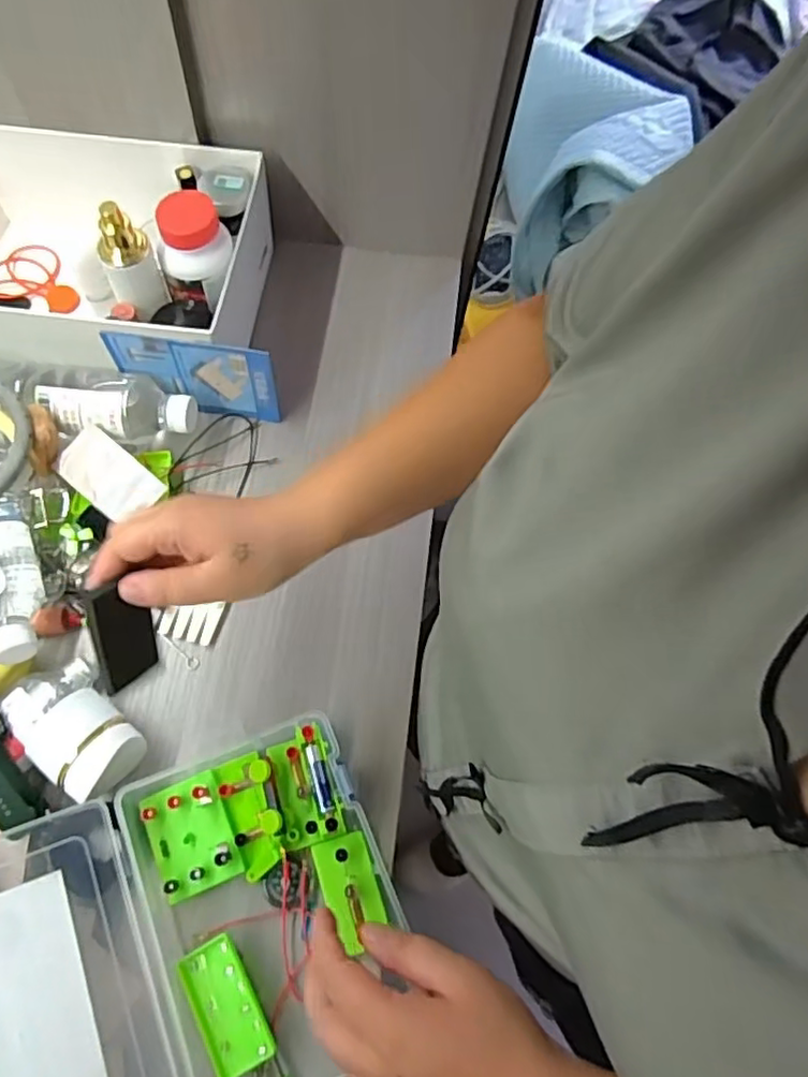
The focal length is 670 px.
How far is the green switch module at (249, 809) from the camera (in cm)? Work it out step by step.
Edges: (237, 756), (271, 870)
Physical size ≈ 8.5 cm
Size in the image = √((271 - 237)² + (870 - 756)²) = 119 px
Distance = focal length · physical size / size in the image = 670 · 8.5 / 119 = 47.9 cm
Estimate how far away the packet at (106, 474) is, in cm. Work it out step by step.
Edges: (74, 437), (152, 506)
Physical size ≈ 8.5 cm
Size in the image = √((152 - 74)² + (506 - 437)²) = 104 px
Distance = focal length · physical size / size in the image = 670 · 8.5 / 104 = 54.8 cm
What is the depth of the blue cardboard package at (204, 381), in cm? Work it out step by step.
Edges: (101, 334), (281, 418)
Physical size ≈ 17.3 cm
Size in the image = √((281 - 101)² + (418 - 334)²) = 199 px
Distance = focal length · physical size / size in the image = 670 · 17.3 / 199 = 58.2 cm
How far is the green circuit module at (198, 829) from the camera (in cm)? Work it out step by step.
Edges: (171, 783), (206, 891)
Physical size ≈ 8.1 cm
Size in the image = √((206 - 171)² + (891 - 783)²) = 114 px
Distance = focal length · physical size / size in the image = 670 · 8.1 / 114 = 47.6 cm
